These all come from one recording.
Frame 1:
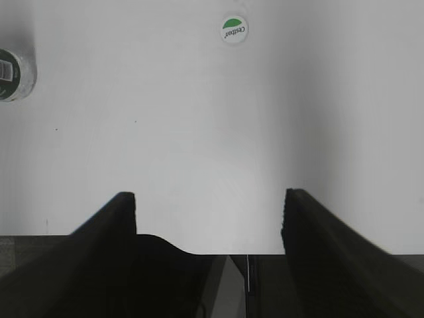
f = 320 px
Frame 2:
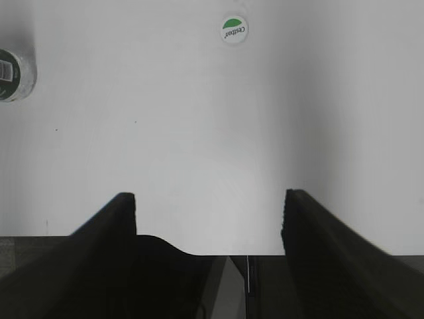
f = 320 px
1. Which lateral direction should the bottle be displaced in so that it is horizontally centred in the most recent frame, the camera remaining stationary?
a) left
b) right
b
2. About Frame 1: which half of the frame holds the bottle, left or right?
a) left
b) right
a
